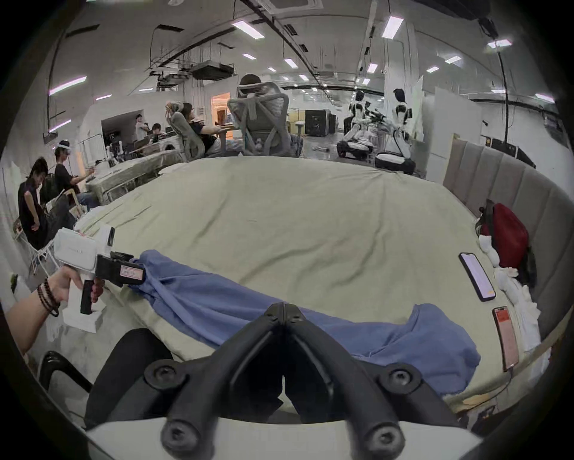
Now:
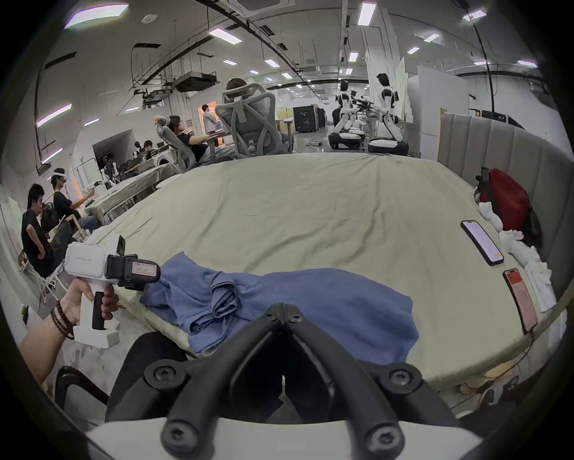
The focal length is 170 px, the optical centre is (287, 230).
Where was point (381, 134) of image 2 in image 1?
[390, 148]
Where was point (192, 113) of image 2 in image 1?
[205, 102]
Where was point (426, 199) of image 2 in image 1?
[428, 225]
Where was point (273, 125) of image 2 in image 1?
[284, 126]
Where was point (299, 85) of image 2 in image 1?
[314, 89]
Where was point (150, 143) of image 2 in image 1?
[158, 126]
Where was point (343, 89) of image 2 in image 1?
[357, 98]
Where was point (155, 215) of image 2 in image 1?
[154, 204]
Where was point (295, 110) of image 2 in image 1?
[307, 112]
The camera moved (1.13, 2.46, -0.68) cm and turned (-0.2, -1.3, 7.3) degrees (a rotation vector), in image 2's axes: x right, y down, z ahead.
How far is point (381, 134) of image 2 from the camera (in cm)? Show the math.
Match in image 1: (390, 148)
Lens distortion: too large to triangulate
Depth ~ 301.4 cm
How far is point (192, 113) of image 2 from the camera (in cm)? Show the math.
Match in image 1: (205, 102)
Lens distortion: too large to triangulate
Depth ~ 560.1 cm
